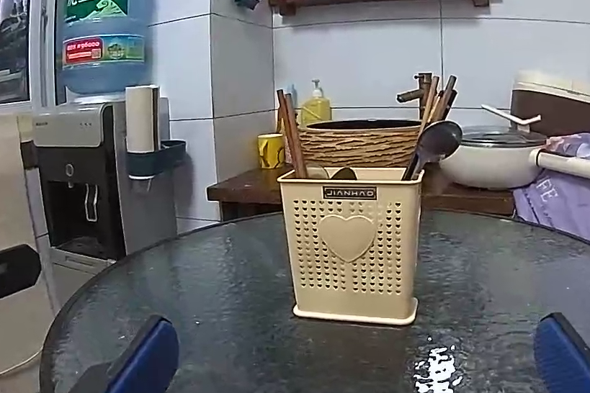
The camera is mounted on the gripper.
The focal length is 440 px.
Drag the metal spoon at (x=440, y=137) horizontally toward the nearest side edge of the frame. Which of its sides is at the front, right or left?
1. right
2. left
1. right
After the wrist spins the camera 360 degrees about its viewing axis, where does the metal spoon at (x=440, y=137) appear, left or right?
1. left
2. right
2. right
